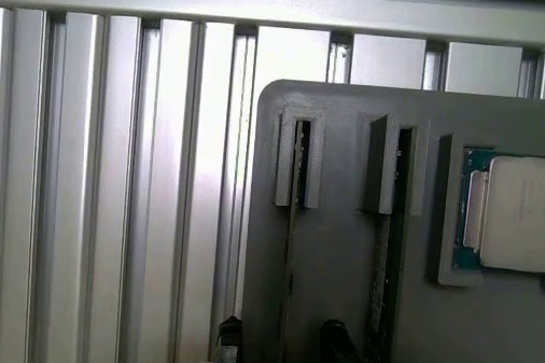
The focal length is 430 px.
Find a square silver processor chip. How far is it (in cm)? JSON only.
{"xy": [539, 197], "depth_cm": 15.4}
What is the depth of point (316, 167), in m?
0.148
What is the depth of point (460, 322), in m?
0.170
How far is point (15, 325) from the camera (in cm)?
18.5
